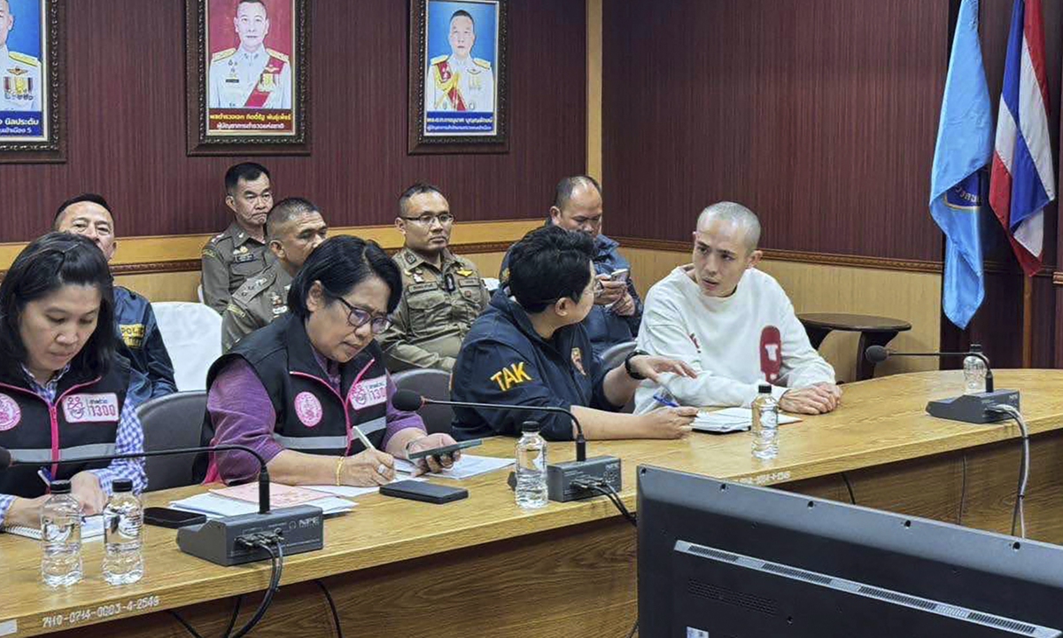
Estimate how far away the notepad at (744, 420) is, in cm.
363.5
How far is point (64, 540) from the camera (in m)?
2.225
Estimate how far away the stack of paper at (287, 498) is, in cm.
268.6
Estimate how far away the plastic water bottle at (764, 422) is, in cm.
327.1
